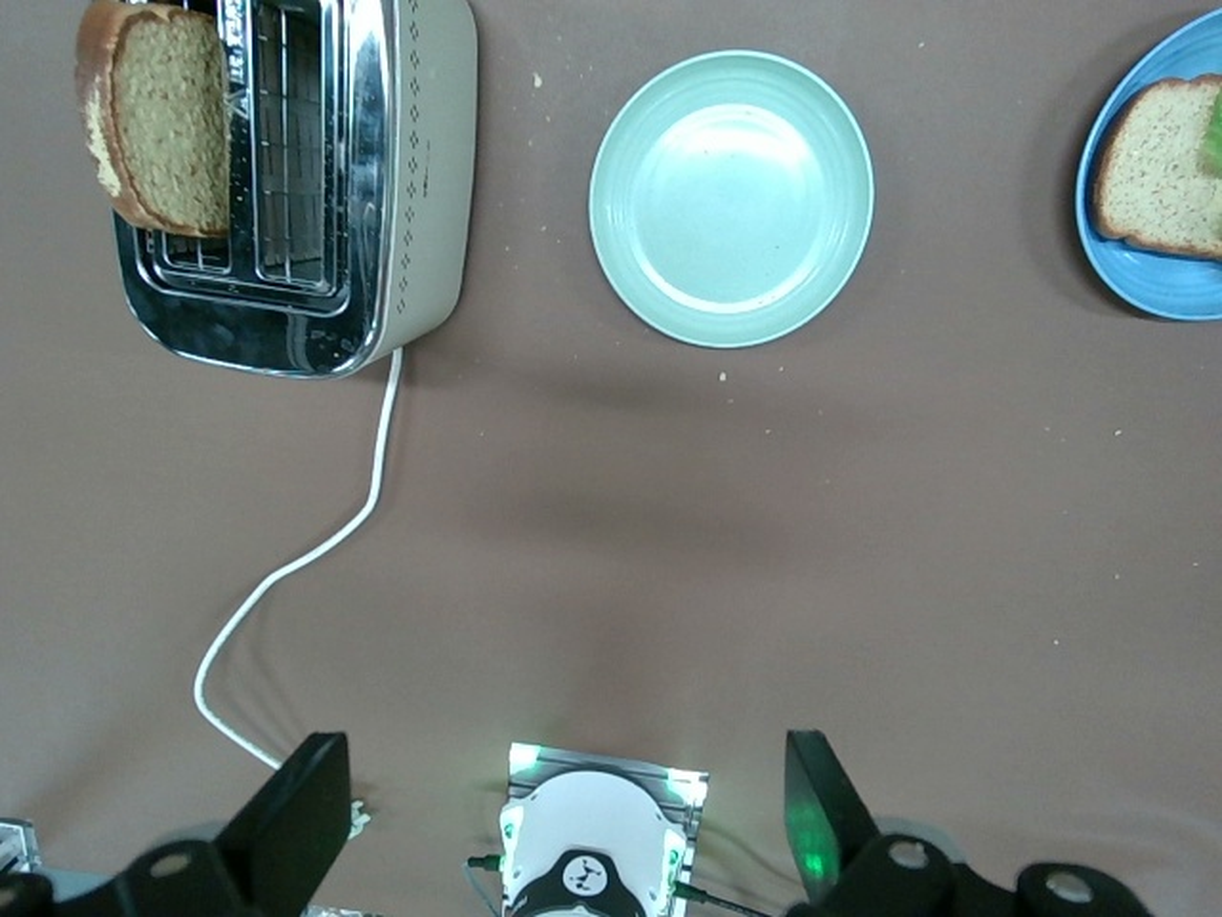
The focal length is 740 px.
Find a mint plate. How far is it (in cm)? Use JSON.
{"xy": [730, 197], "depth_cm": 53.3}
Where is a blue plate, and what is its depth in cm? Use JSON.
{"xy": [1148, 289], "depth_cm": 52.8}
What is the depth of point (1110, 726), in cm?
66.6
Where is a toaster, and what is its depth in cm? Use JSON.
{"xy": [411, 172], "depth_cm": 40.8}
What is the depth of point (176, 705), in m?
0.741
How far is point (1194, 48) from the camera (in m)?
0.482
